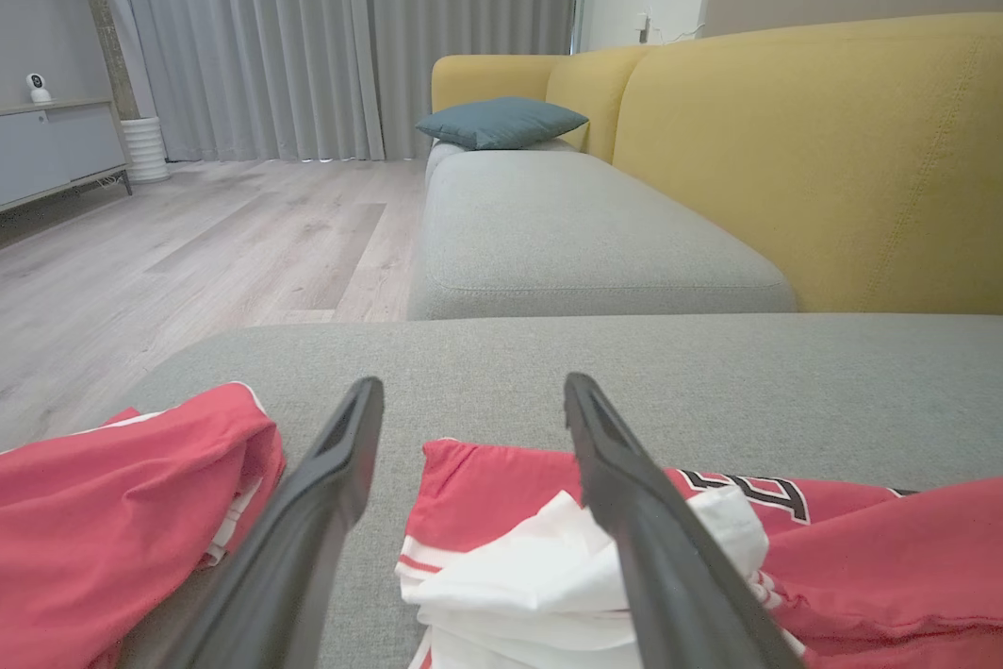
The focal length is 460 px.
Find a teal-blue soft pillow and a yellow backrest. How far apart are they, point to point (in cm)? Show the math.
Teal-blue soft pillow: at (506, 123), depth ≈ 157.9 cm
Yellow backrest: at (863, 142), depth ≈ 58.3 cm
Difference across the image ≈ 64.3 cm
Depth difference = 157.9 - 58.3 = 99.6 cm
Total distance = sqrt(difference across the image^2 + depth difference^2) = sqrt(64.3^2 + 99.6^2) = 118.6 cm
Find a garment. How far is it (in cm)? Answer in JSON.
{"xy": [67, 530], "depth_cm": 19.0}
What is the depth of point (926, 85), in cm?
50.8
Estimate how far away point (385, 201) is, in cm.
242.1
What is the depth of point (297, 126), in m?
3.39
